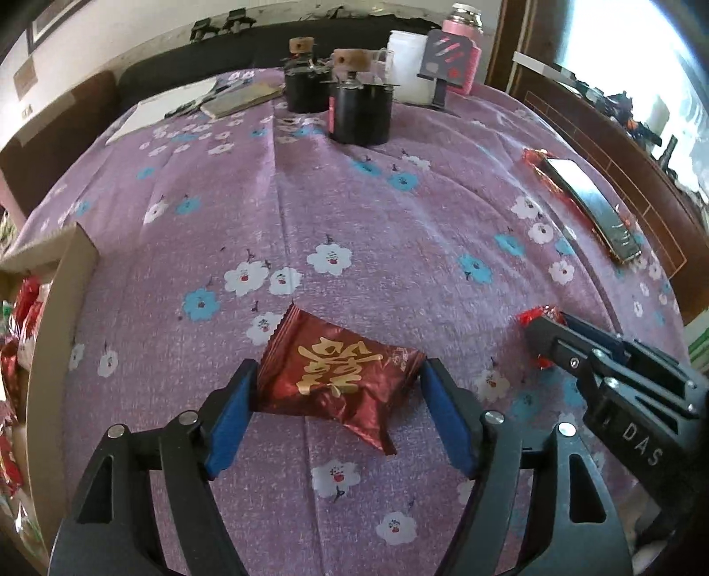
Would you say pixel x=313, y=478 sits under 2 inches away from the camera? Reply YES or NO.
NO.
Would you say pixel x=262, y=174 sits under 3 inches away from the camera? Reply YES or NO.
NO.
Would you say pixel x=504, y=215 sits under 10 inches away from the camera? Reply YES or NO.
YES.
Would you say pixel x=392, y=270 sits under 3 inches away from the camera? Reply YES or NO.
NO.
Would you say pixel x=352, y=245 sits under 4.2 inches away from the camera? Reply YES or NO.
NO.
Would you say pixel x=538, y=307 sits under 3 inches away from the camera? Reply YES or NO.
NO.
